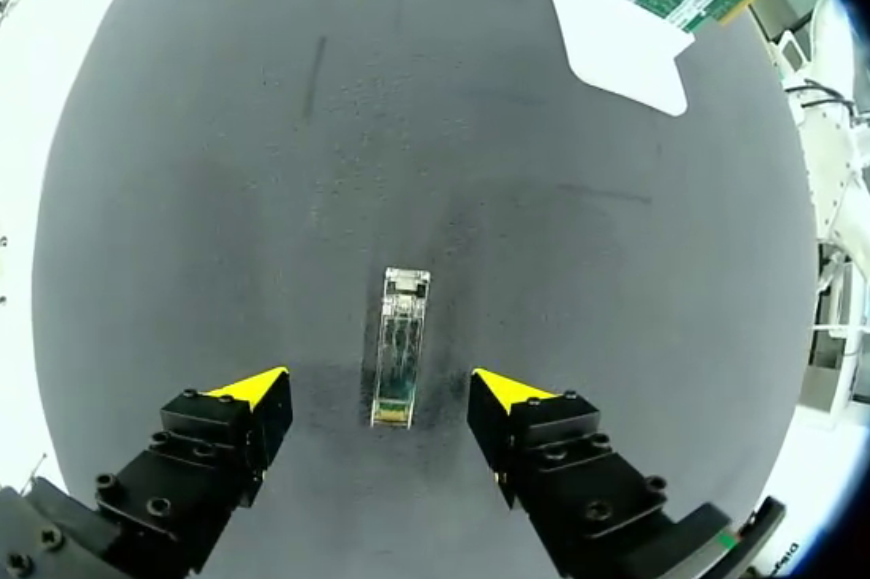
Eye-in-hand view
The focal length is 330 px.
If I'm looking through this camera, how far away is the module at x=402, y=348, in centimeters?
11.1 cm

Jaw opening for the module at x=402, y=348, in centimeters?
1.6 cm

